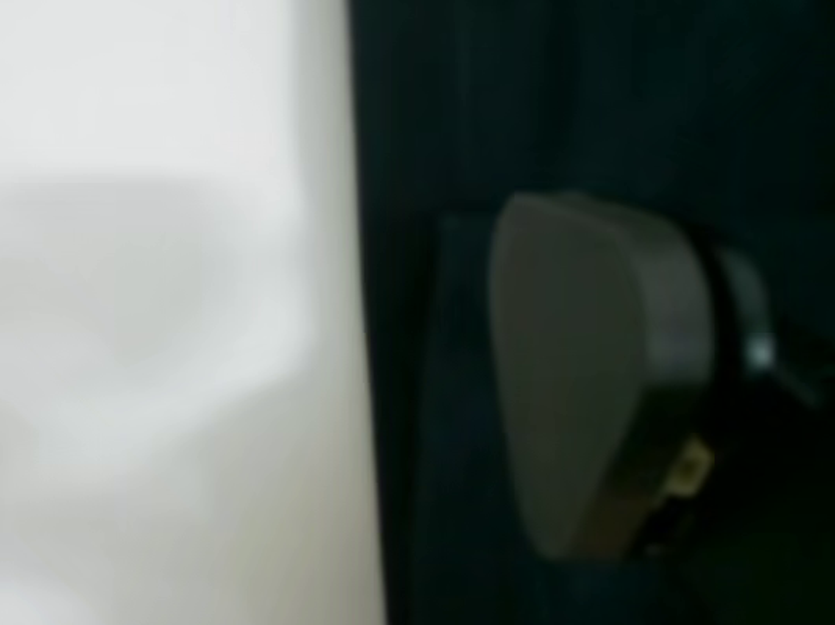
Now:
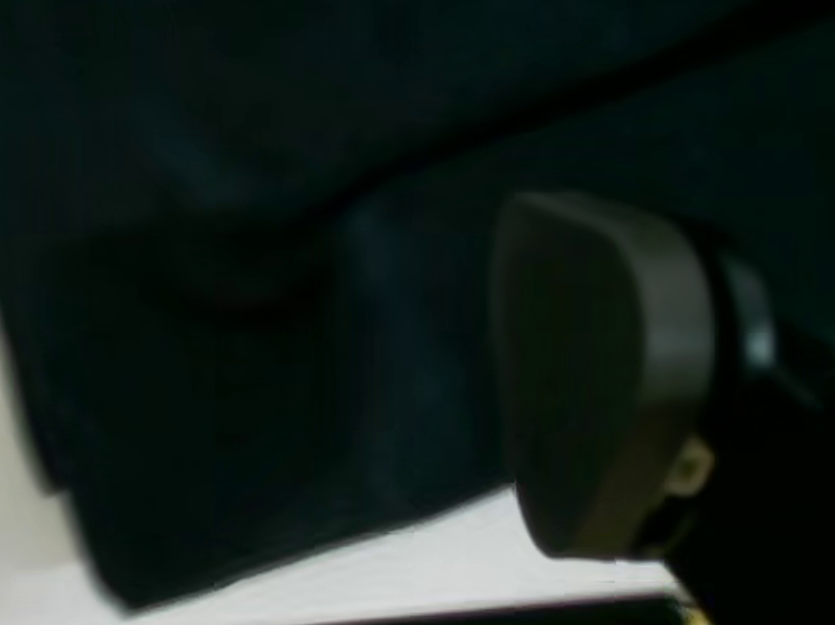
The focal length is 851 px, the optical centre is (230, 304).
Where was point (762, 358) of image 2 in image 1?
on the gripper
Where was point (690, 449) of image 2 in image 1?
on the gripper
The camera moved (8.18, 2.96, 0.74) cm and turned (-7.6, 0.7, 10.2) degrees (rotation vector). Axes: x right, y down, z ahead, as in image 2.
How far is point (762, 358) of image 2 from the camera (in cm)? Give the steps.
Same point in image 1: it moves with the camera, so can't triangulate
Depth by eye ≈ 6.7 cm
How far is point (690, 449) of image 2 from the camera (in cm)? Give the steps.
Same point in image 1: it moves with the camera, so can't triangulate
Depth by eye ≈ 7.1 cm
